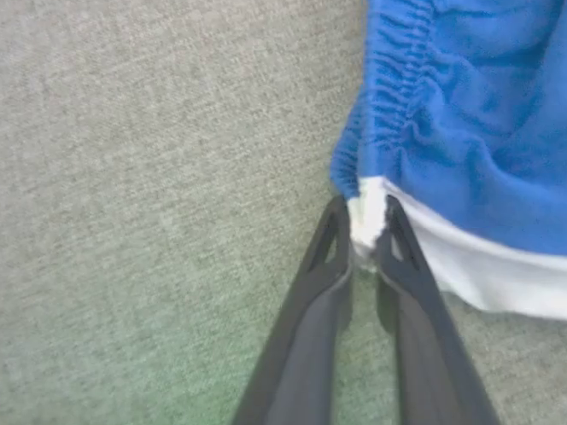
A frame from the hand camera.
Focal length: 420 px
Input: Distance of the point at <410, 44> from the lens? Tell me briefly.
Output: About 0.096 m.
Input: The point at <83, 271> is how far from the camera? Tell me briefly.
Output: Close to 0.112 m.
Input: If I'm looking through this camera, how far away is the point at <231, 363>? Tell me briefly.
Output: Depth: 0.103 m.
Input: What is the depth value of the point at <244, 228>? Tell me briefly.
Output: About 0.105 m from the camera.
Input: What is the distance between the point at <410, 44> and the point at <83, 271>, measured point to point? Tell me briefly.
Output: About 0.098 m.
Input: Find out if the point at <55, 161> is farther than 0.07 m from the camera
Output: Yes.
